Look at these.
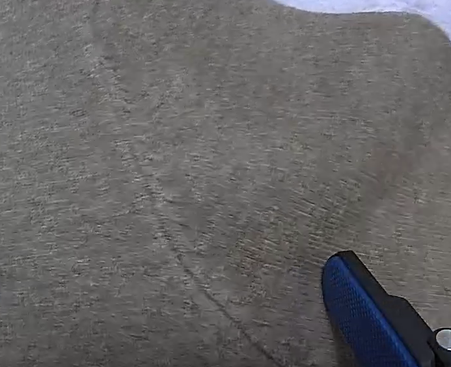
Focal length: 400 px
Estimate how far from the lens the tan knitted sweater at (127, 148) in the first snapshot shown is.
12.3 centimeters, roughly.
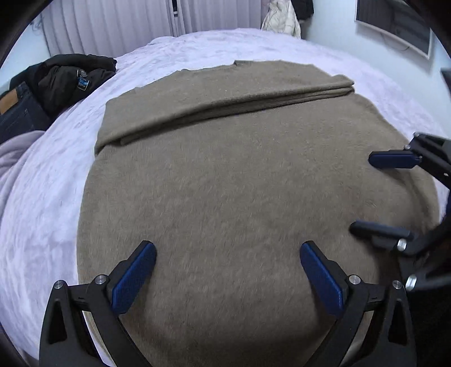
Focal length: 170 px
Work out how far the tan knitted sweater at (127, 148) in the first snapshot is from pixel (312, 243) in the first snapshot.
Roughly 6.5 centimeters in a straight line.
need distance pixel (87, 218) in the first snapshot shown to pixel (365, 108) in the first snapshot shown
Straight line: 10.4 centimeters.
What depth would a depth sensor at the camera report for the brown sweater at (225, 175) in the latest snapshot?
It's about 13.4 centimeters away.
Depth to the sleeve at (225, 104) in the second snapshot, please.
Approximately 17.8 centimeters.
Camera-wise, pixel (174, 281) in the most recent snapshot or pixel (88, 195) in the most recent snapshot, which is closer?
Pretty sure it's pixel (174, 281) in the most recent snapshot.
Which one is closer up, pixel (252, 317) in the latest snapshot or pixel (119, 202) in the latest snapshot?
That's pixel (252, 317) in the latest snapshot.
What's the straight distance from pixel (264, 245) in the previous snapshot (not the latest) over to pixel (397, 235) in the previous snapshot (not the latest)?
Somewhere around 4.7 centimeters.
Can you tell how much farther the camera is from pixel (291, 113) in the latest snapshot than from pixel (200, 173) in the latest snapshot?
Just about 4.1 centimeters.
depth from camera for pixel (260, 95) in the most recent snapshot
Pixel (260, 95) in the most recent snapshot sits about 17.8 centimeters away.
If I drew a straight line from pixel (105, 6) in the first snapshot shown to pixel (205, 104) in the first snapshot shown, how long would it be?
Somewhere around 5.7 centimeters.
